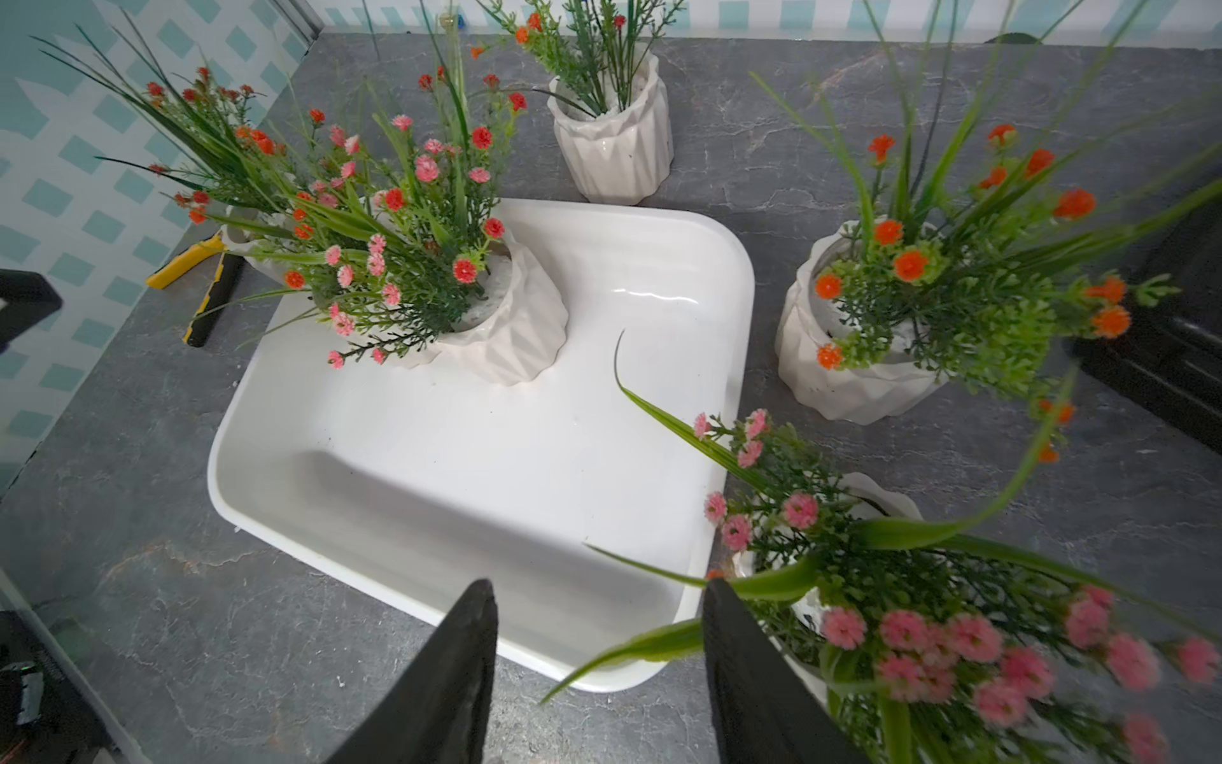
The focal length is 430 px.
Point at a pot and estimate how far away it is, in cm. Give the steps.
Position in the image: (617, 149)
Edge pixels: (565, 162), (668, 117)
Span in the image = √((668 − 565)² + (162 − 117)²) = 112 px
True span ≈ 8.4 cm
Distance = focal length × true span ÷ span in the image = 430 × 8.4 ÷ 112 = 32.2 cm
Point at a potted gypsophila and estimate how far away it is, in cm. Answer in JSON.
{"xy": [608, 107], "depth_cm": 32.6}
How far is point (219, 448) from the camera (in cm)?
30.9
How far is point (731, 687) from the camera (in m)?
0.079
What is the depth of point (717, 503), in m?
0.145
